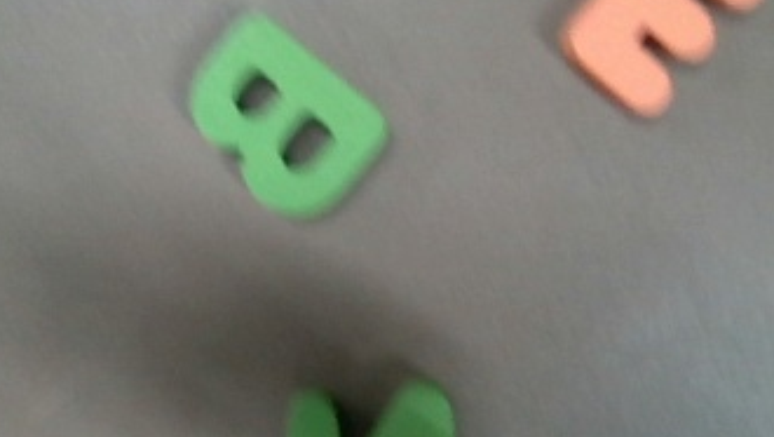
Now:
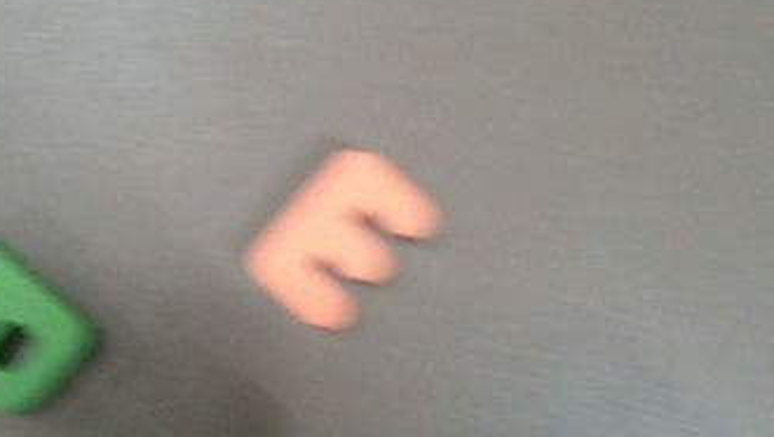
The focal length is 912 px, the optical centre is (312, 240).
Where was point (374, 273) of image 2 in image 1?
[706, 43]
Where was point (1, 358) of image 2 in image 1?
[293, 156]
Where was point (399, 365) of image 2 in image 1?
[720, 153]
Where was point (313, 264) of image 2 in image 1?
[638, 35]
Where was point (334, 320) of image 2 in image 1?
[661, 98]
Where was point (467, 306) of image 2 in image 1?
out of view
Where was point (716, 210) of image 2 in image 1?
out of view
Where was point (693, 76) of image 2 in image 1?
out of view
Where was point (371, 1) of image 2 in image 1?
out of view
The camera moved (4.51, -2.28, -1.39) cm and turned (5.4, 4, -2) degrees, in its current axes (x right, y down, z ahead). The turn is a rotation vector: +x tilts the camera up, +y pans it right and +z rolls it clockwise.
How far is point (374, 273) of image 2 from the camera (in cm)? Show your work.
In image 1: (706, 43)
Lens distortion: small
Without the rotation = (706, 43) rotated by (-5.4, -4, 2) degrees = (632, 148)
Disparity in x = 632 - 374 = 258 px
Pixels from centre = 632 - 312 = 320 px
Depth = (focal length * move right - pixels from centre * move ahead) / disparity = (912 * 4.51 - 320 * (-1.39)) / 258 = (4113.12 - (-444.8)) / 258 = 4557.92 / 258 = 17.7 cm
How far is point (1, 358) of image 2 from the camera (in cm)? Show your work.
In image 1: (293, 156)
Lens distortion: small
Without the rotation = (293, 156) rotated by (-5.4, -4, 2) degrees = (231, 240)
Disparity in x = 231 - 1 = 230 px
Pixels from centre = 231 - 312 = -81 px
Depth = (focal length * move right - pixels from centre * move ahead) / disparity = (912 * 4.51 - (-81) * (-1.39)) / 230 = (4113.12 - 112.59) / 230 = 4000.53 / 230 = 17.4 cm
